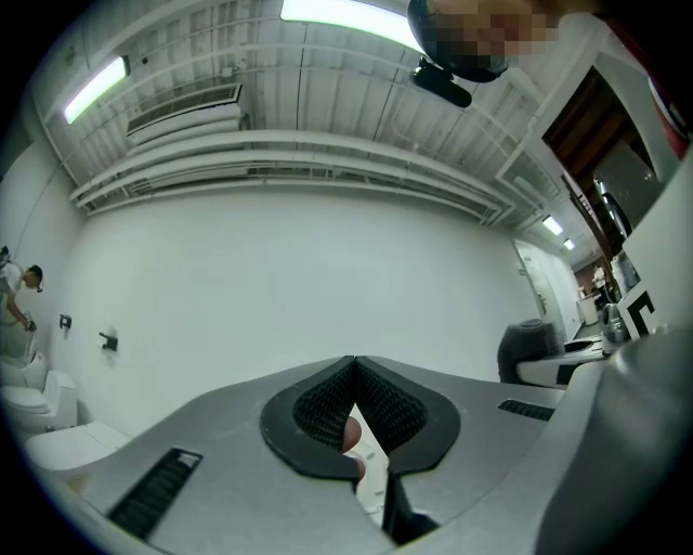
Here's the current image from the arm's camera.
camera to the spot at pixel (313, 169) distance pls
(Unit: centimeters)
134.2 cm

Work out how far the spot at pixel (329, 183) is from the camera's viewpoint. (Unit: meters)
1.359 m

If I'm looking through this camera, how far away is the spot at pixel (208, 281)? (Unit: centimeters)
86.8 cm

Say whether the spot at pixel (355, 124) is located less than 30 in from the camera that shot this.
no

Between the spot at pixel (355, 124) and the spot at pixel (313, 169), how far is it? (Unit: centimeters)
57.6 cm

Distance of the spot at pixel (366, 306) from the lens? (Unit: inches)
40.6 in

